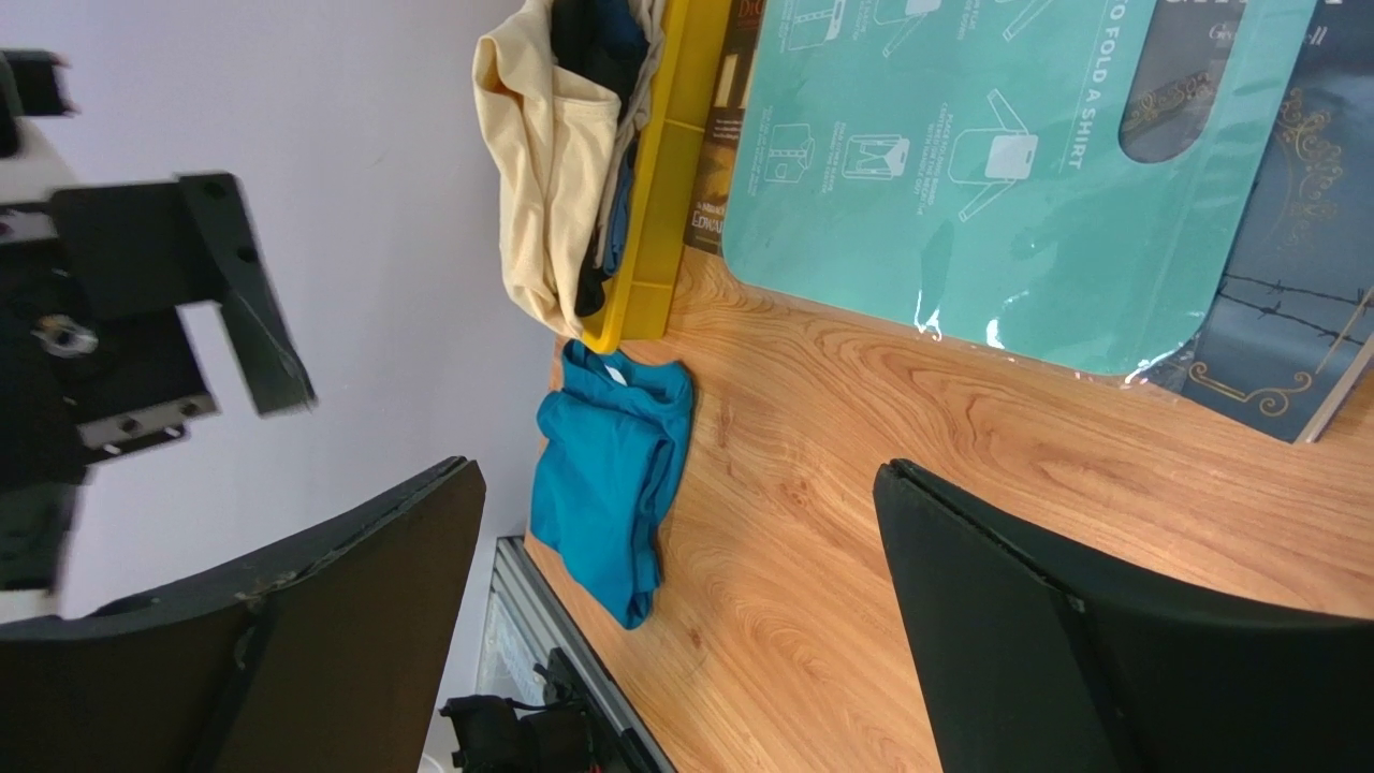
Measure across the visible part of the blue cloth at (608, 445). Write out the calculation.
Physical size ~ 20.7 cm
Opposite edges: (580, 584), (627, 358)
Size in the image = sqrt((627 - 580)**2 + (584 - 358)**2) = 231 px
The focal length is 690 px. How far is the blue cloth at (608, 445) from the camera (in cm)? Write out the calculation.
Distance from the camera = focal length * physical size / size in the image = 690 * 20.7 / 231 = 61.8 cm
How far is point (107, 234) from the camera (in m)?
0.258
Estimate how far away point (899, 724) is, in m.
0.382
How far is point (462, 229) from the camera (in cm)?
76.7
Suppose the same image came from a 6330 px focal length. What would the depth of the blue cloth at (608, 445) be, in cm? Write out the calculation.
Distance from the camera = focal length * physical size / size in the image = 6330 * 20.7 / 231 = 567.2 cm
